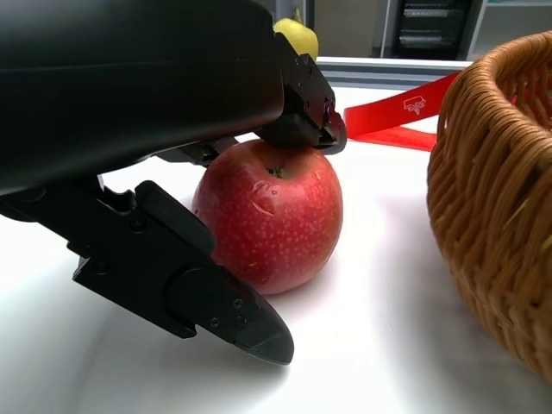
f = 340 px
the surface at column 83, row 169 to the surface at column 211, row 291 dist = 1.9 in
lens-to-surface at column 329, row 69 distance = 16.9 in
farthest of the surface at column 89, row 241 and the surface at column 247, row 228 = The surface at column 247, row 228
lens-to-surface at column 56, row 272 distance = 7.3 in
